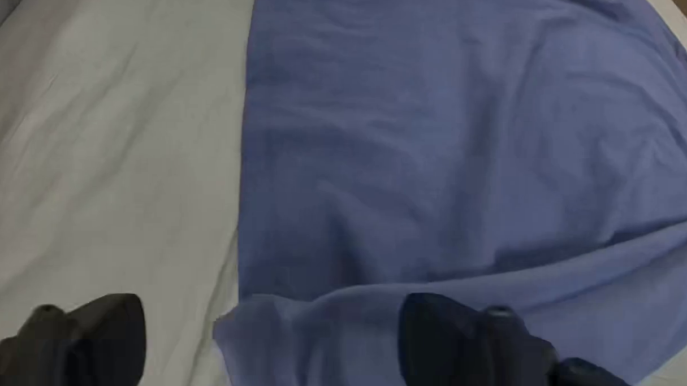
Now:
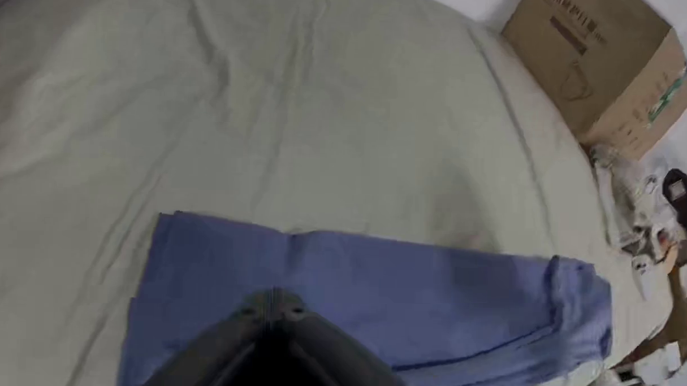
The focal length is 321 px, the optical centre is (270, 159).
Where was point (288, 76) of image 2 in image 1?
[399, 8]
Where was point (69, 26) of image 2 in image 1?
[61, 31]
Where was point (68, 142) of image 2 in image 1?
[67, 219]
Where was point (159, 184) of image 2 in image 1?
[226, 280]
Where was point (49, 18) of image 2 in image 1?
[38, 30]
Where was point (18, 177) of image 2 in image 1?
[13, 291]
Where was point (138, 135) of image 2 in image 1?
[171, 182]
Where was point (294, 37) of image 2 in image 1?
out of view
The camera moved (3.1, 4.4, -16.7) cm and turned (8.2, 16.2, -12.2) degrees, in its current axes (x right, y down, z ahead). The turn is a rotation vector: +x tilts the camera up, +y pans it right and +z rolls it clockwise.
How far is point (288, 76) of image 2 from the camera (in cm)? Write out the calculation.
Same point in image 1: (399, 8)
Lens distortion: too large to triangulate
Depth ≈ 44.0 cm
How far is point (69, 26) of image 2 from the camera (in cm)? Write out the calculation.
Same point in image 1: (61, 31)
Lens distortion: too large to triangulate
Depth ≈ 41.1 cm
